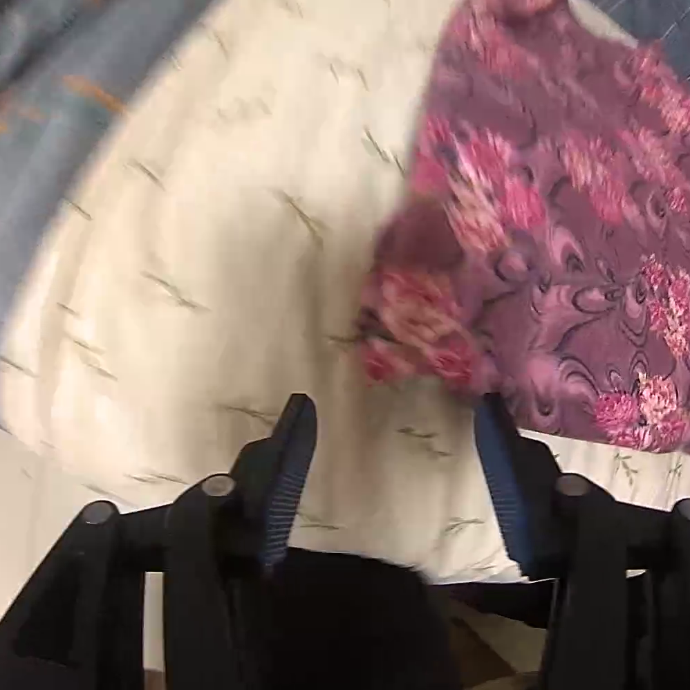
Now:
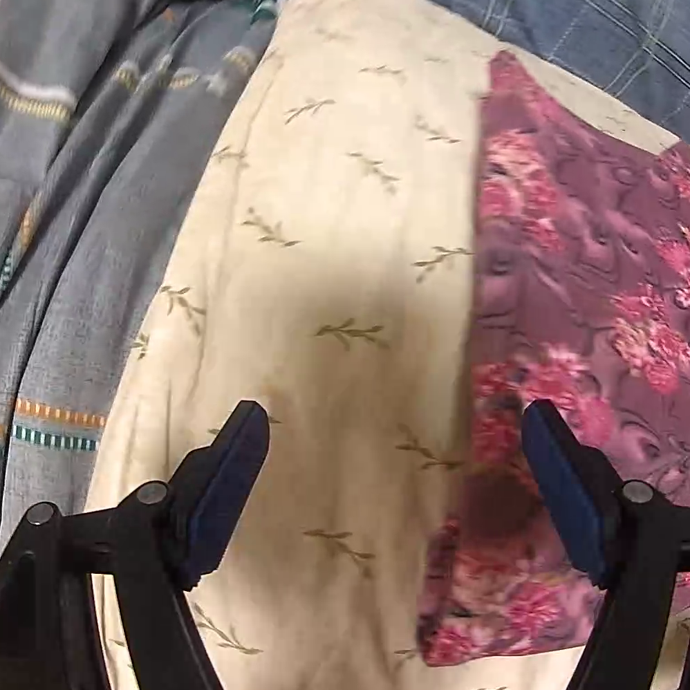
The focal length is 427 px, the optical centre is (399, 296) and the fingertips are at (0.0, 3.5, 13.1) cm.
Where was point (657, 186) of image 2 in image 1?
[619, 81]
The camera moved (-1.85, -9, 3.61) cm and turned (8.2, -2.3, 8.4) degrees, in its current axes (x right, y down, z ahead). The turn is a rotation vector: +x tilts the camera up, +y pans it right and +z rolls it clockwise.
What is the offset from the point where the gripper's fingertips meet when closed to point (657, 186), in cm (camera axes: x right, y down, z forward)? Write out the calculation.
In image 1: (619, 81)
Lens distortion: too large to triangulate
Depth by eye ≈ 23.5 cm
Right of the camera ≈ 16.8 cm
Down from the camera ≈ -7.1 cm
Offset = (right, down, depth) - fingertips = (16.8, -7.1, 23.5) - (0.0, 3.5, 13.1) = (16.8, -10.6, 10.4) cm
Would closing now pinch that exact spot? no
